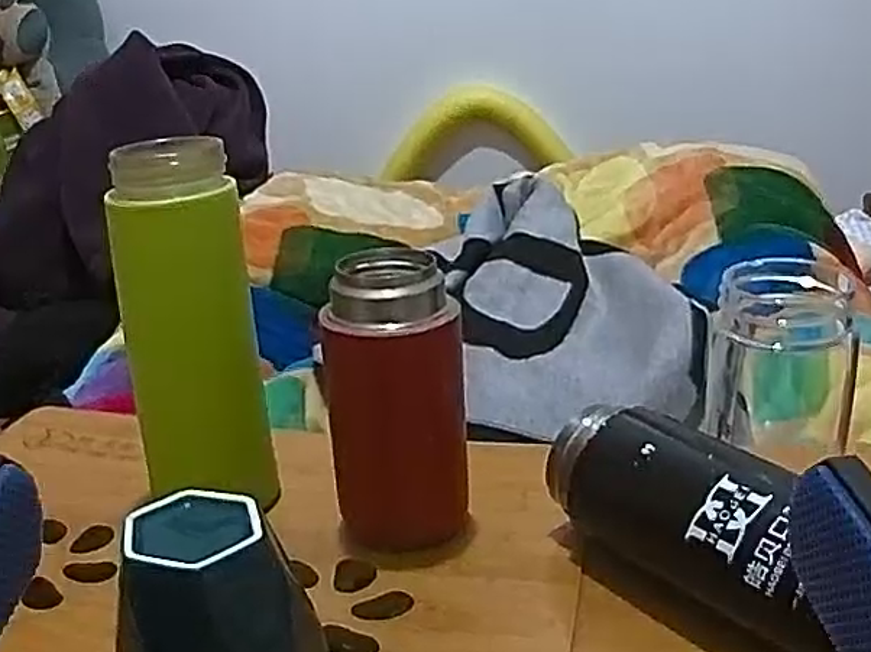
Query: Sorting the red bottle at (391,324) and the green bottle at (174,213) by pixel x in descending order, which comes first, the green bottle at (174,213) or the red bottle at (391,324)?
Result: the red bottle
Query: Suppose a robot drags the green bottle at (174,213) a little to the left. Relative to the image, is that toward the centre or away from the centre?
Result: away from the centre
